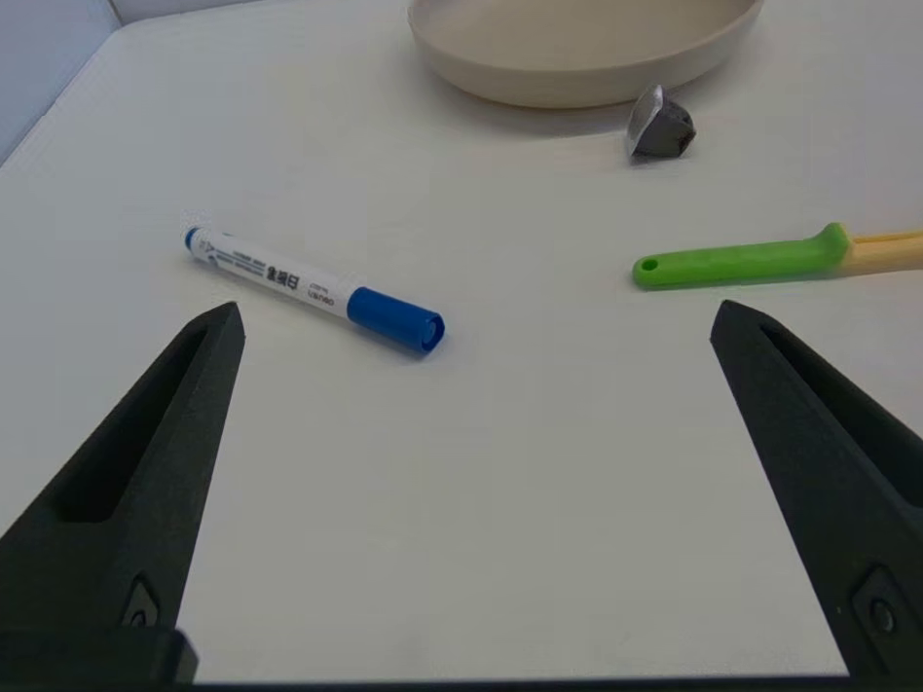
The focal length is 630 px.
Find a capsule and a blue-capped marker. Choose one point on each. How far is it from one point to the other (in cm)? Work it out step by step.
Capsule: pixel (660, 124), depth ≈ 29.8 cm
Blue-capped marker: pixel (313, 289), depth ≈ 26.8 cm
Difference across the image ≈ 17.9 cm
Depth difference = 29.8 - 26.8 = 3.0 cm
Total distance = sqrt(difference across the image^2 + depth difference^2) = sqrt(17.9^2 + 3.0^2) = 18.1 cm
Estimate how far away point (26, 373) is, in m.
0.281
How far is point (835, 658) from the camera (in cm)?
16.1
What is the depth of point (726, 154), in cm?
30.7
